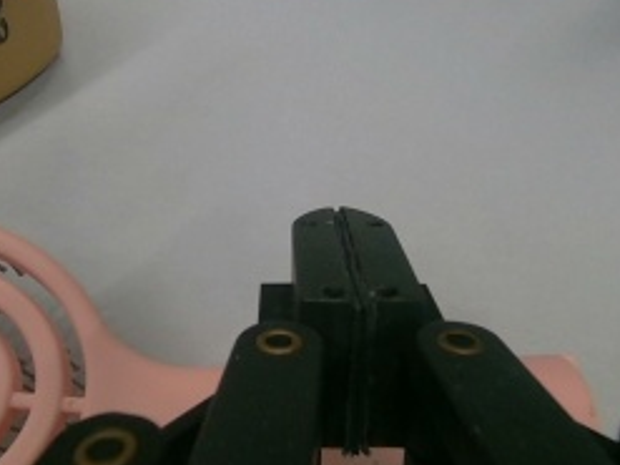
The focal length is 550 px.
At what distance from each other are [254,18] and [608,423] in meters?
0.183

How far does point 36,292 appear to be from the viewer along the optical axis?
0.147 meters

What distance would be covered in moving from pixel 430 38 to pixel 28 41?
0.150m

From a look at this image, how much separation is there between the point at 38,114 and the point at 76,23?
0.047 metres

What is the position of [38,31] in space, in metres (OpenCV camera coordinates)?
(-0.089, -0.066, 0.172)

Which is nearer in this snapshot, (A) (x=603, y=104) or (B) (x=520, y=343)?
(B) (x=520, y=343)

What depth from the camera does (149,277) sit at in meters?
0.155

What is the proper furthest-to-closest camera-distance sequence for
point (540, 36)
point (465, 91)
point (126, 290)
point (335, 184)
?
point (540, 36) > point (465, 91) > point (335, 184) > point (126, 290)

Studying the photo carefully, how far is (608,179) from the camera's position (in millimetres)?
195

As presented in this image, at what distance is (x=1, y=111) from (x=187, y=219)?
77mm

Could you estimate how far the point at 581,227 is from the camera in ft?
0.600

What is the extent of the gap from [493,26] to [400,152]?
0.085 meters

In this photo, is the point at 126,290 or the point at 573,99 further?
the point at 573,99

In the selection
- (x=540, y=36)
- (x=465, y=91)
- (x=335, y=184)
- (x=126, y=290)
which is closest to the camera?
(x=126, y=290)

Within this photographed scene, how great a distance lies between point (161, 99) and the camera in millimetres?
189

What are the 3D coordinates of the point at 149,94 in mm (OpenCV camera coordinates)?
(-57, -49, 190)

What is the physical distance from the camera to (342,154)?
7.33 inches

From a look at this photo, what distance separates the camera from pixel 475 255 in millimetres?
172

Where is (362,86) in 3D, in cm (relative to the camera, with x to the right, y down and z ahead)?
(1.9, -5.4, 20.4)

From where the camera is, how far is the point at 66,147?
0.174 metres

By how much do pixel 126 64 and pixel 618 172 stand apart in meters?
0.181

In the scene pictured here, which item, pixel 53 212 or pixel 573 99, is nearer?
pixel 53 212

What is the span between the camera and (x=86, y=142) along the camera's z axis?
0.176m
